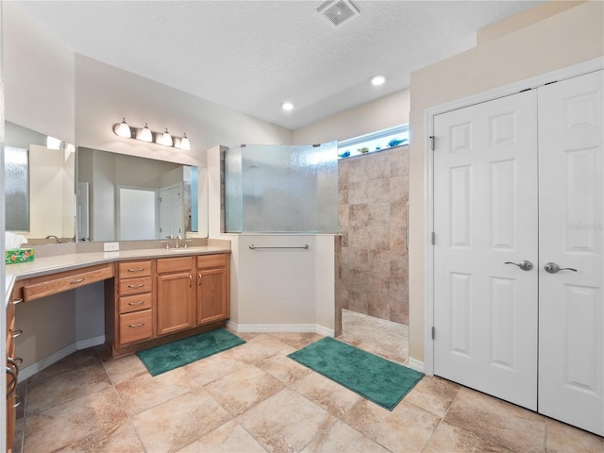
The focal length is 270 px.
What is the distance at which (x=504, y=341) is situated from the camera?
73.7 inches

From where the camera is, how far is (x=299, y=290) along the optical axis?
10.2ft

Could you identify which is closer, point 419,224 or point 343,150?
point 419,224

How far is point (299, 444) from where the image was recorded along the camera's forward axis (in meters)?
1.51

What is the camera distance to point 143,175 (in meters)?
3.09

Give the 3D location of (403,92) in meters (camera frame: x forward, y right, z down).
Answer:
(3.25, 1.21, -1.59)

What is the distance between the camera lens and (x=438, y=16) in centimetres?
216

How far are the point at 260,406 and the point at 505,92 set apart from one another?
269 cm

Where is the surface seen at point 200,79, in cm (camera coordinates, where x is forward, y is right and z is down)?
(309, -115, -166)

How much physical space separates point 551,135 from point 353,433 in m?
2.18

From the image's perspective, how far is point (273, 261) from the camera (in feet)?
10.2

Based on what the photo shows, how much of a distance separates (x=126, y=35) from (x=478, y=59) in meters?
2.87

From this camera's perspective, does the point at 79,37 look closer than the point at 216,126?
Yes

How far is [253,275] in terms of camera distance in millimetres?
3100

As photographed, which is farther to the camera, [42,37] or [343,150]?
[343,150]

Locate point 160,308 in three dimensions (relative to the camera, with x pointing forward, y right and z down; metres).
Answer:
(2.63, -1.36, 0.78)

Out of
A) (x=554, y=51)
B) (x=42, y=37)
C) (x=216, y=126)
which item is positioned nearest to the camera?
(x=554, y=51)

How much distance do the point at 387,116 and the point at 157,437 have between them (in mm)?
3687

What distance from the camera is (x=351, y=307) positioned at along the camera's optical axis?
12.9 feet

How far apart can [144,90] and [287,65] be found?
5.40 ft

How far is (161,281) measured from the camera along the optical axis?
2.64 m

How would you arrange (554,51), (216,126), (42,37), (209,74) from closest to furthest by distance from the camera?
(554,51), (42,37), (209,74), (216,126)

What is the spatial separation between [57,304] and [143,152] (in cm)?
171
